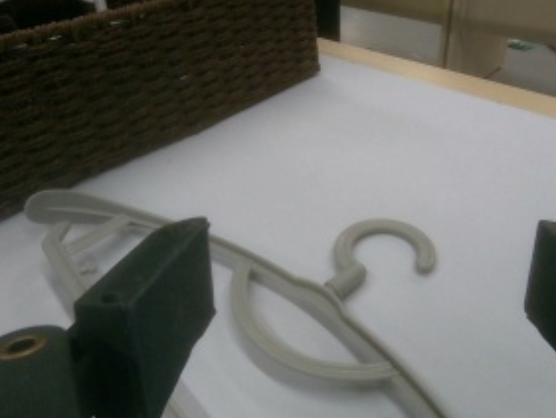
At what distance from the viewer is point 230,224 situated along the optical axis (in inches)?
12.58

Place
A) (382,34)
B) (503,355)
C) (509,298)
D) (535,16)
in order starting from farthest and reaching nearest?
(382,34), (535,16), (509,298), (503,355)

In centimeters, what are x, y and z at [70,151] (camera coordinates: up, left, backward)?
(4.6, 16.5, -36.7)

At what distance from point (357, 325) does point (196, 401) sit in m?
0.088

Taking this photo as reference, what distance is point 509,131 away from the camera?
37.6 centimetres

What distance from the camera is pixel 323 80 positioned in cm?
50.8

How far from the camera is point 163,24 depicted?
375mm

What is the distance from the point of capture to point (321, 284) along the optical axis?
0.864 ft

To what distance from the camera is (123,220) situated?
32.0 cm

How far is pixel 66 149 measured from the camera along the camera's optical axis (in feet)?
1.198

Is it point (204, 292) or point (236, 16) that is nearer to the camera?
point (204, 292)

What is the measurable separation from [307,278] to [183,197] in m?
0.136

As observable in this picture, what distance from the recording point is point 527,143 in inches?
14.05

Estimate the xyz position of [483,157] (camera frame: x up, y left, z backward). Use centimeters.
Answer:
(4.4, -17.5, -34.9)

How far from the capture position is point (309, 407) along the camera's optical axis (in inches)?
8.05

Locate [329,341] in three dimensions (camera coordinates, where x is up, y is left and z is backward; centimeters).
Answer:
(-7.2, -2.8, -23.1)

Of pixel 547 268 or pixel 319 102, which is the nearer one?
pixel 547 268

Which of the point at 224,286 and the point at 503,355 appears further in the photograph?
the point at 224,286

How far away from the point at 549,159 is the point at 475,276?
0.157 m

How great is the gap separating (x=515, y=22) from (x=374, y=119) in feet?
4.611

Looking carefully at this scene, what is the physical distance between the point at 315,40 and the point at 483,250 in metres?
0.333

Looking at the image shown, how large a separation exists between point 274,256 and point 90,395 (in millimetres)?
219

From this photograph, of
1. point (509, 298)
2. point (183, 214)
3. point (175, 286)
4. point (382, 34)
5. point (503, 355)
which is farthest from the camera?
point (382, 34)
